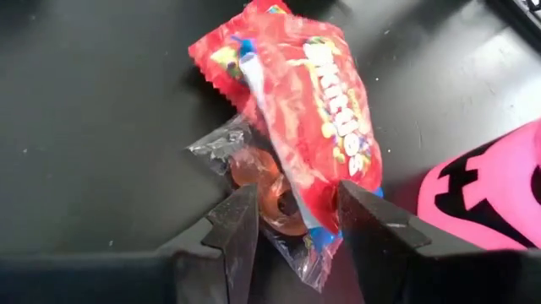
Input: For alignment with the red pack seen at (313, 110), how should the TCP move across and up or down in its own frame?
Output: 0.7 centimetres right, then 3.2 centimetres up
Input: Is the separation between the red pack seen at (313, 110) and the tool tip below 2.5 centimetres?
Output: nope
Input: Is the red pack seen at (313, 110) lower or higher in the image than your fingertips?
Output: higher
